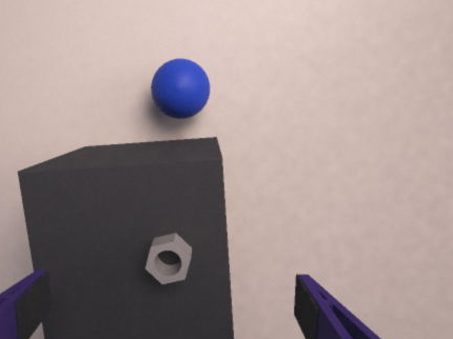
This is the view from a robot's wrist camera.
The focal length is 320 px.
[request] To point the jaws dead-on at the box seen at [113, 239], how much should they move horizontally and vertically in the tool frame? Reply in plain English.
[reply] It needs 3.1 centimetres to the left and 0.9 centimetres up.
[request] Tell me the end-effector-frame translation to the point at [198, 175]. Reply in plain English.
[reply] Travel 1.1 centimetres to the right, 4.2 centimetres up and 2.8 centimetres forward.
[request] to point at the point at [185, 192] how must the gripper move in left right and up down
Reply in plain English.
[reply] Move the gripper 0.5 centimetres to the right and 3.4 centimetres up.
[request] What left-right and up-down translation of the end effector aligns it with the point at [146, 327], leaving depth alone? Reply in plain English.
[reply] Shift it 1.6 centimetres to the left and 3.9 centimetres down.
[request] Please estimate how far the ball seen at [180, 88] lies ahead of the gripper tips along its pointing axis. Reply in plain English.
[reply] About 7.8 centimetres, forward only.
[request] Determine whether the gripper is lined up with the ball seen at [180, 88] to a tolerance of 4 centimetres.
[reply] No
